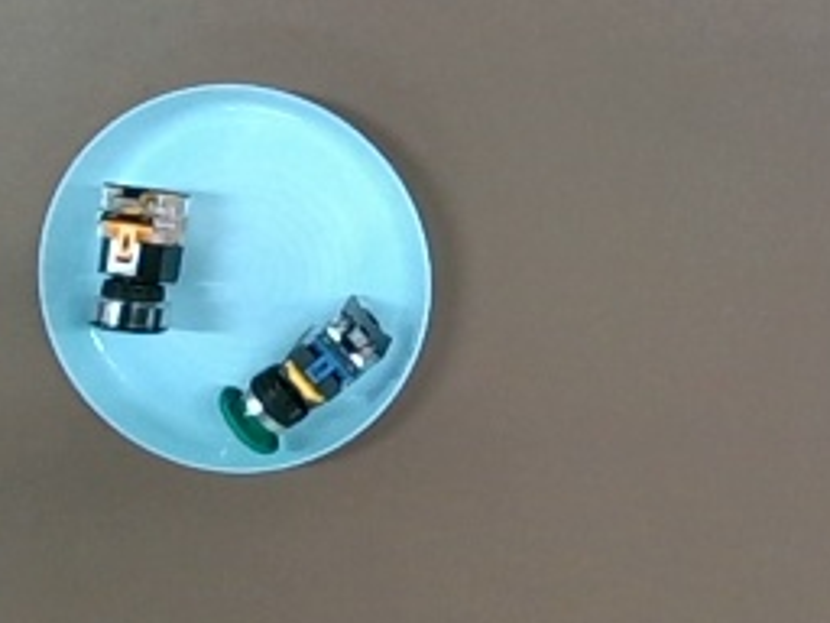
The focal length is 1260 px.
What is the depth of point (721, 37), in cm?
59.0
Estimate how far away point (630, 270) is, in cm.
60.3
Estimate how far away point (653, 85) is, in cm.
59.3
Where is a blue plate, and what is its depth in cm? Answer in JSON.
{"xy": [306, 222], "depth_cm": 60.1}
